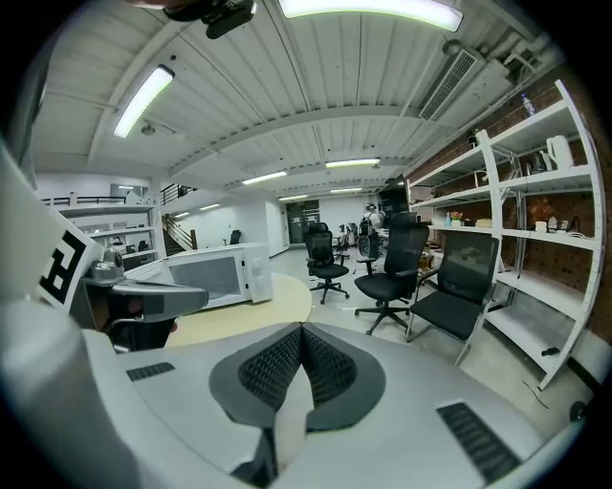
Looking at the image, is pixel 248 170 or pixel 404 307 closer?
pixel 404 307

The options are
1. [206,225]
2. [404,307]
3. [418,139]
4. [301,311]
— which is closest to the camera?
[301,311]

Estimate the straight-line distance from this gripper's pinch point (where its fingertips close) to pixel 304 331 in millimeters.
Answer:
14

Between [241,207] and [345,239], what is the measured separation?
3800 mm

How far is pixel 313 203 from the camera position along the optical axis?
5097 millimetres

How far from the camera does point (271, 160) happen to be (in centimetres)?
323.7

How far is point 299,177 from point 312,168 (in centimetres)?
65.4

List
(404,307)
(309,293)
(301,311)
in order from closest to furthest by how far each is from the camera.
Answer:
(301,311)
(309,293)
(404,307)

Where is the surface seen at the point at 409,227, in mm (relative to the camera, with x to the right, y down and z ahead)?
(1059, -224, 1232)

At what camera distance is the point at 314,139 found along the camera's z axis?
252.2 cm

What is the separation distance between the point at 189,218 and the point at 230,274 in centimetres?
594.1

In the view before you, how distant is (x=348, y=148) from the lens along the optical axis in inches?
112.87

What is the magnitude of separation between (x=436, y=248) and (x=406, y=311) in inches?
64.64

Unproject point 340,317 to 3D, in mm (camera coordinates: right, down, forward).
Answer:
(453, 798, 1594)

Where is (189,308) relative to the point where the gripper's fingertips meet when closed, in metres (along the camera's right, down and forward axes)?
(-0.106, 0.005, 0.011)

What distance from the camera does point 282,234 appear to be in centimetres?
541.8

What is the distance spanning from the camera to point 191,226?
4.901 meters

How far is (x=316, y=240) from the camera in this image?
7.697 feet

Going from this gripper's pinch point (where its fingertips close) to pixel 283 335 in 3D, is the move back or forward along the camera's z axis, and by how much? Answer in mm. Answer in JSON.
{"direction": "back", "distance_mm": 19}

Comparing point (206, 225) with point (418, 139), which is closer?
point (418, 139)

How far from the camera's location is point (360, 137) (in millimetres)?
2399

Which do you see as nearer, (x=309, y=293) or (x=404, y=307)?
(x=309, y=293)

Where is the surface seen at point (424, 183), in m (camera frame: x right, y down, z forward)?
(2.359, -1.295, 2.176)

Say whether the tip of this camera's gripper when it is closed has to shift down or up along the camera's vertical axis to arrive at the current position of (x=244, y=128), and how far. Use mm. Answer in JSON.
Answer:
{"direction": "up", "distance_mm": 2131}

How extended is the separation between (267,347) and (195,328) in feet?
1.810

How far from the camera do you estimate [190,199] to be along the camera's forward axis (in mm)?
4524

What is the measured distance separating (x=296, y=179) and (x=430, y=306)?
184.17 inches
